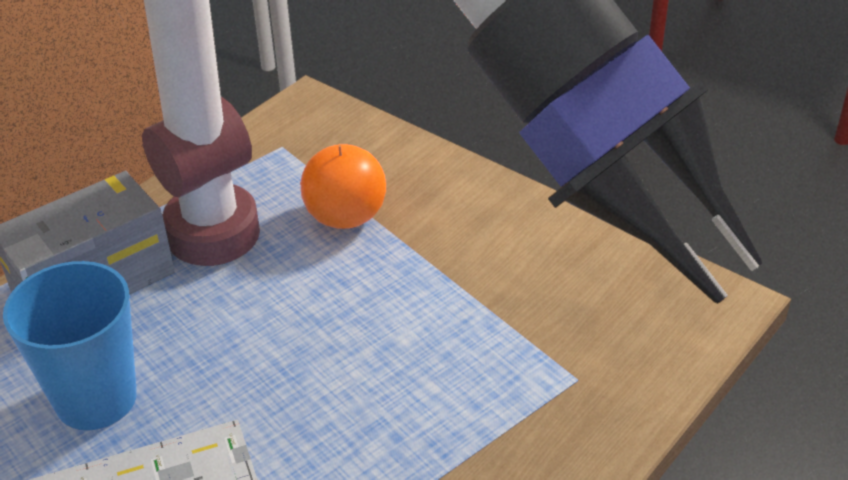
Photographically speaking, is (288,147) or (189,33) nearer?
(189,33)

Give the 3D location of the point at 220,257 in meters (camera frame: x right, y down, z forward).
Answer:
(-0.177, 0.015, 1.035)

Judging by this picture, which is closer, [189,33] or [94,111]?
[189,33]

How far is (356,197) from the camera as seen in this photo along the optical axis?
103.3 cm

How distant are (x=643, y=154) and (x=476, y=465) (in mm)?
1392

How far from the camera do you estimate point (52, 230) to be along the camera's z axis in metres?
0.97

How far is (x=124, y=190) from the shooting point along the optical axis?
3.299ft

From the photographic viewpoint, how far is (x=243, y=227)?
103.3 cm

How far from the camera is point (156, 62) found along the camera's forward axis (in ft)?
3.03

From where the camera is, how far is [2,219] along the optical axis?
1.35m

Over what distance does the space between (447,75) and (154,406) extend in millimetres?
1554

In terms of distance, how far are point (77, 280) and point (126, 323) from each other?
0.07 metres

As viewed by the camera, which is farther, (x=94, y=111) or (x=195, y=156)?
(x=94, y=111)

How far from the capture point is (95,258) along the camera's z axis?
97.4 cm

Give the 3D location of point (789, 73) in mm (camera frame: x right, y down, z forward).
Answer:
(727, -331, 2367)

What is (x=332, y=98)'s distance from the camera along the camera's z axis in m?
1.23

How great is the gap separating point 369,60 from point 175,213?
143.6 cm
